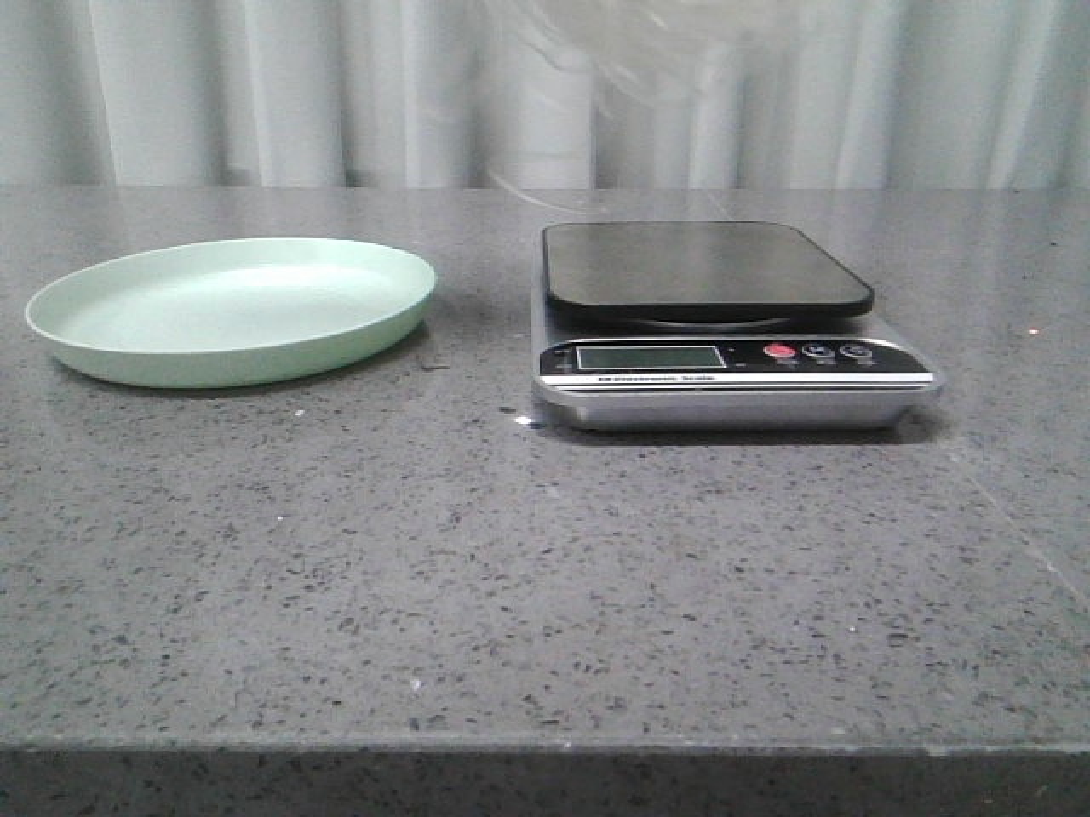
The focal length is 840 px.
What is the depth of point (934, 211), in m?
0.834
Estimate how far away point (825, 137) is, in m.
0.802
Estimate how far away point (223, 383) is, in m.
0.333
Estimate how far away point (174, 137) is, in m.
0.759
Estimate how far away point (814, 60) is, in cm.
78.7
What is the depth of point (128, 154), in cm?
75.9
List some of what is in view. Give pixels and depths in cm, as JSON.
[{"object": "silver black kitchen scale", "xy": [683, 312], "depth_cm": 33.1}, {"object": "white pleated curtain", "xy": [96, 94], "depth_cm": 82.7}]
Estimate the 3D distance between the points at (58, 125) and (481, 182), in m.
0.398
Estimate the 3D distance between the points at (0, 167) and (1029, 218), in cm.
94.7
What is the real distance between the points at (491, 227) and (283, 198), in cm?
20.7
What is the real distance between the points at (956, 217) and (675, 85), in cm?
31.0
